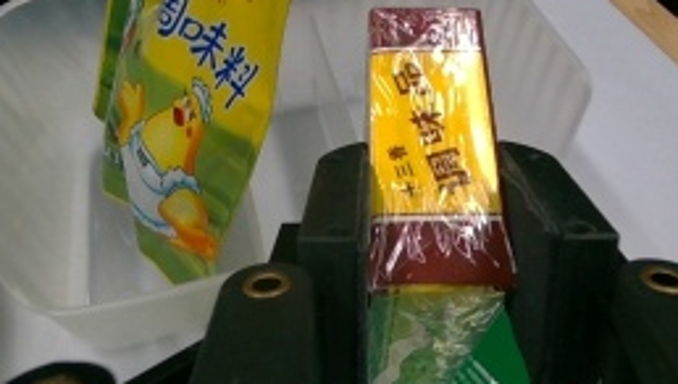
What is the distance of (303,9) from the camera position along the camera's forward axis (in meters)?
0.300

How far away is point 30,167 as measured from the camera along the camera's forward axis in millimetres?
268

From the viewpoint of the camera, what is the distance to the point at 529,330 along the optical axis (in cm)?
8.2

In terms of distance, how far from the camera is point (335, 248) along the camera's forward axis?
0.075 meters

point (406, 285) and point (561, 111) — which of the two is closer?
point (406, 285)

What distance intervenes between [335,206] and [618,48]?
1.191ft

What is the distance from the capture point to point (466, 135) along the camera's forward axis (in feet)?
0.324

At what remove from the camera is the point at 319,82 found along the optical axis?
313 mm

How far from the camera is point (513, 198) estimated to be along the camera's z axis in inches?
3.42

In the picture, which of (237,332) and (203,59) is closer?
(237,332)

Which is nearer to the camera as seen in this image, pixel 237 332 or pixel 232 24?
pixel 237 332

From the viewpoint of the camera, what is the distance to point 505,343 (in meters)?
0.246

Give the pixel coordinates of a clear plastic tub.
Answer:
[14,161]

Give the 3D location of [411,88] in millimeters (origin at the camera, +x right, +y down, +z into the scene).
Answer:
(14, -20, 108)

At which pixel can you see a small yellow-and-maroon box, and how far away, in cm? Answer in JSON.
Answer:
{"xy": [434, 185], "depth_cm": 9.3}

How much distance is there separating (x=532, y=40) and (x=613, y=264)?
20.8cm

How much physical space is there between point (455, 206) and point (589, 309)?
2.6 centimetres

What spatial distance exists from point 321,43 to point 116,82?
102 mm

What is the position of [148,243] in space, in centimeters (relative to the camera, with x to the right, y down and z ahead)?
(-8.3, 2.2, 25.9)
